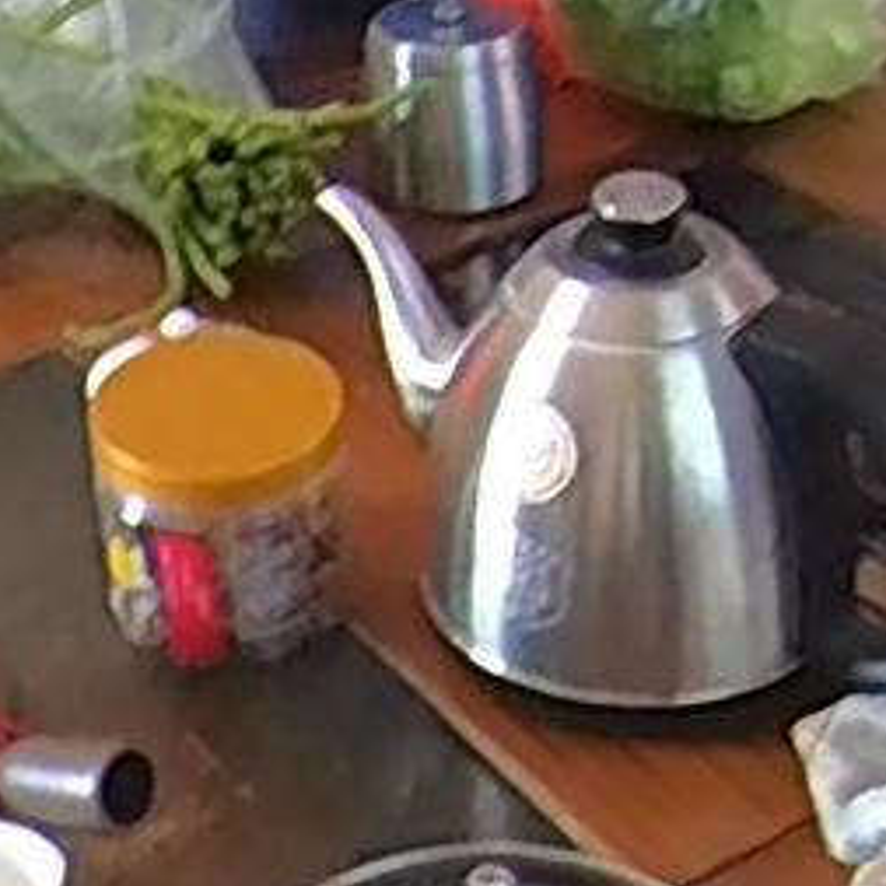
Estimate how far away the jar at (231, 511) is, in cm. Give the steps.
Edge pixels: (189, 313), (189, 669)
Real size ≈ 12.4 cm
Size in the image = 669 - 313 = 356 px
Focal length ≈ 2070 px
Depth = focal length · real size / size in the image = 2070 · 12.4 / 356 = 72.1 cm
